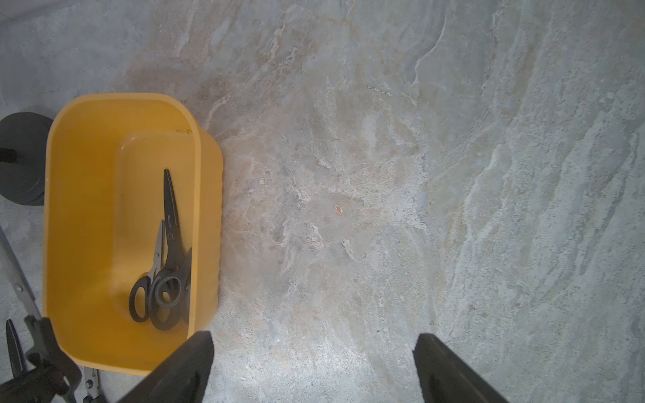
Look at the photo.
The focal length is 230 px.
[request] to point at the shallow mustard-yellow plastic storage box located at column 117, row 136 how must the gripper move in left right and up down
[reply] Left 23.7 cm / up 4.4 cm.
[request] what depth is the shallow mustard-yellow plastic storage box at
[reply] 27.3 cm.
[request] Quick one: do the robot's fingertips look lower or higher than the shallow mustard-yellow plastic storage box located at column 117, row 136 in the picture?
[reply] Lower.
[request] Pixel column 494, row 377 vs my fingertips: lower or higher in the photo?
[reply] Lower.
